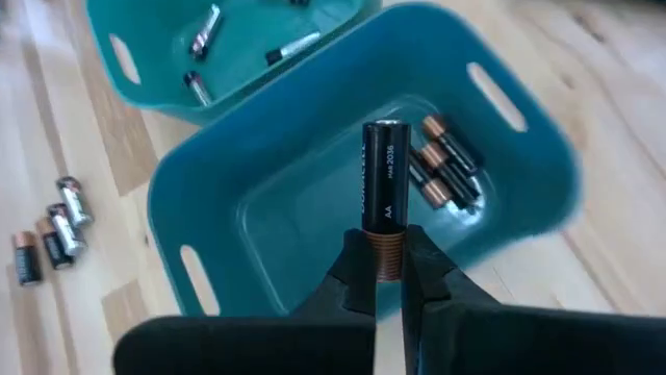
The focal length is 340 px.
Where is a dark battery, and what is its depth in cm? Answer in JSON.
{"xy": [24, 243], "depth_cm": 29.9}
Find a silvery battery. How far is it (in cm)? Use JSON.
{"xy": [68, 185], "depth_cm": 30.0}
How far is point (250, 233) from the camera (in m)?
0.258
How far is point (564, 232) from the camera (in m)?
0.213
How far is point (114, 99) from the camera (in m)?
0.327
